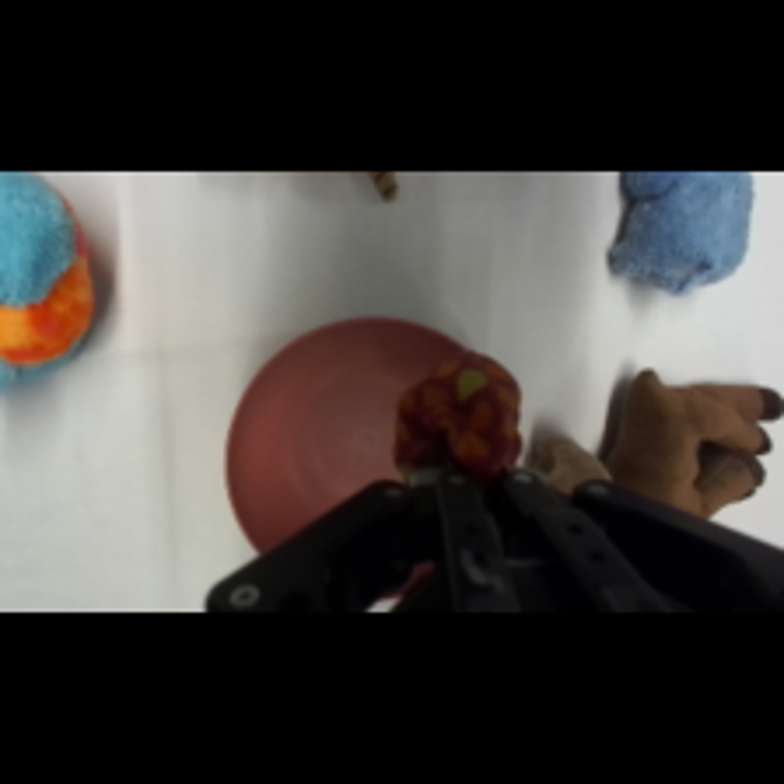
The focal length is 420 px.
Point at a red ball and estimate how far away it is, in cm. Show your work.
Location: (460, 414)
Endpoints: (397, 416), (519, 416)
Apparent span = 519 - 397 = 122 px
Real span ≈ 4.2 cm
Depth = focal length * real span / apparent span = 420 * 4.2 / 122 = 14.5 cm
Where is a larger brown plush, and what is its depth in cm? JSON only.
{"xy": [691, 439], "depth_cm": 29.5}
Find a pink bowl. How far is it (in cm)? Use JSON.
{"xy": [316, 446], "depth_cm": 29.8}
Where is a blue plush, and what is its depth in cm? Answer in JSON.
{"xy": [684, 229], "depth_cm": 27.0}
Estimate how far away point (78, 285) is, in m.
0.232
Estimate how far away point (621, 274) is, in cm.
31.9
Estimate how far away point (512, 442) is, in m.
0.134
